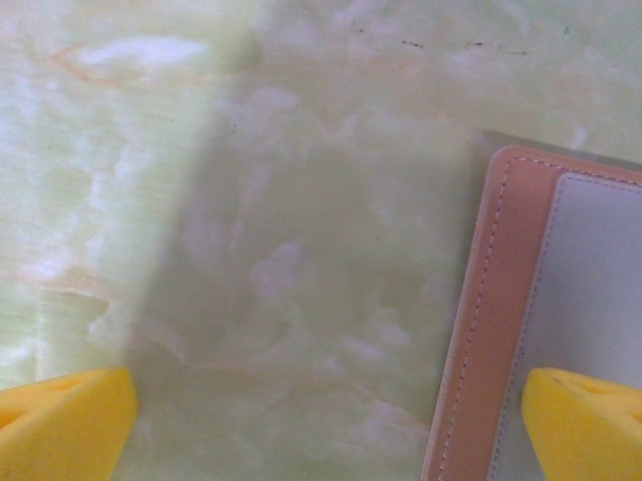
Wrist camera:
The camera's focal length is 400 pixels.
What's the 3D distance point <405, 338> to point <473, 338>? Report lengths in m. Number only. 0.017
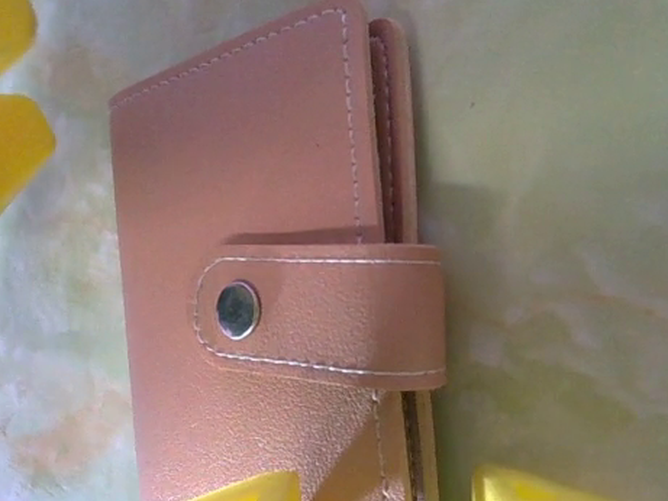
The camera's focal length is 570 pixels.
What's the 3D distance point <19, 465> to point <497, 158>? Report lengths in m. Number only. 0.207
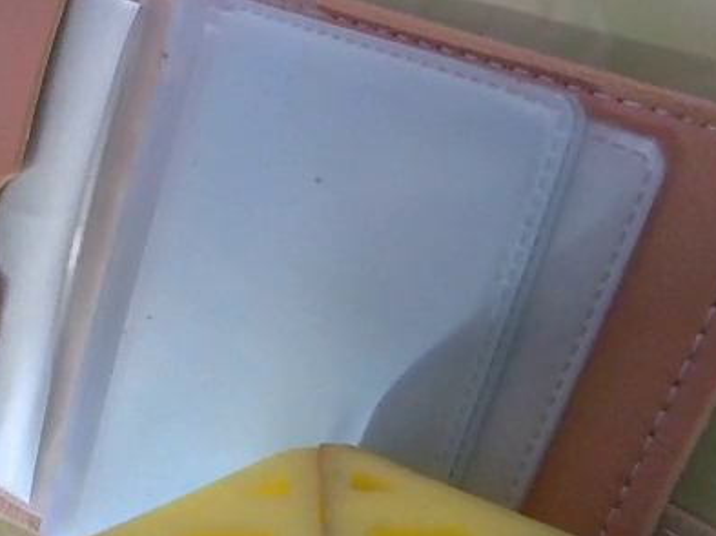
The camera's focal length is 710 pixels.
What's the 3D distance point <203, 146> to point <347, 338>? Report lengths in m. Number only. 0.035
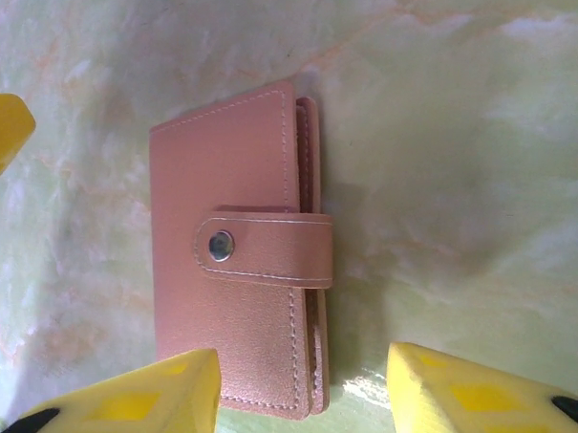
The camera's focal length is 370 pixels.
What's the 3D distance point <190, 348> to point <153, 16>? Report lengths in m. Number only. 0.158
